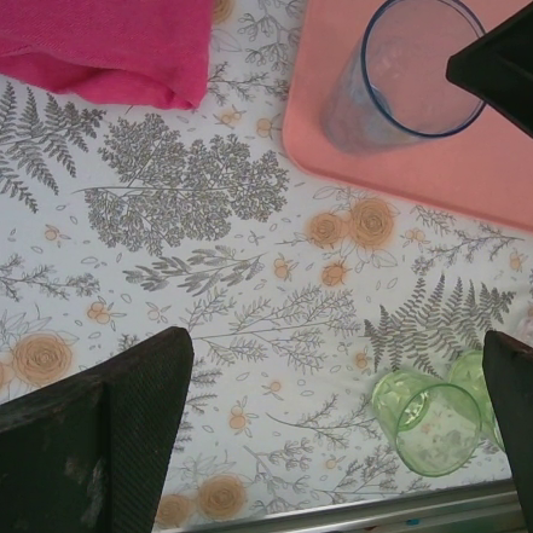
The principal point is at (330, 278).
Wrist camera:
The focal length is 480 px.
What move, in mm along the camera axes (x forward, y left, z up), would bring the gripper's fingertips exactly to the green-rimmed tumbler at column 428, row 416? 255, -82, -99
